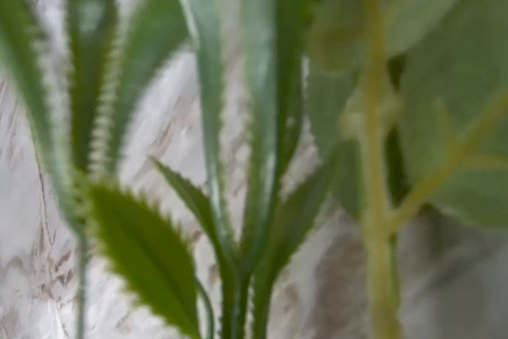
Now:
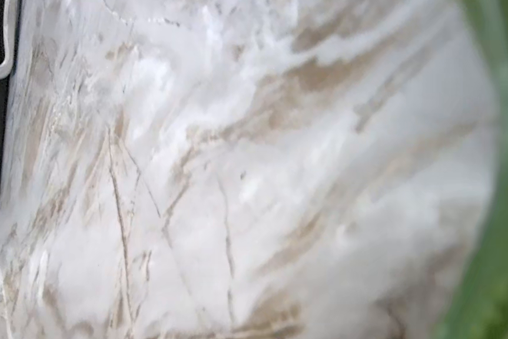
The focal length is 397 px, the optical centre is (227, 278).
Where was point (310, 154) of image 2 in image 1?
[163, 75]
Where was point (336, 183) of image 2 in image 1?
[180, 95]
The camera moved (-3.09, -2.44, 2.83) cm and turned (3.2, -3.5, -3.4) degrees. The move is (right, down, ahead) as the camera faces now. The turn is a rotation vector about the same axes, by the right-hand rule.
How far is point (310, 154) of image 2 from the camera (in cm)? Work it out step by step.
Same point in image 1: (163, 75)
Lens distortion: small, but non-square pixels can throw off triangulation
Estimated depth ≈ 10.4 cm
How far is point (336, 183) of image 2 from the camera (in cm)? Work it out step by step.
Same point in image 1: (180, 95)
Lens distortion: small, but non-square pixels can throw off triangulation
Estimated depth ≈ 9.7 cm
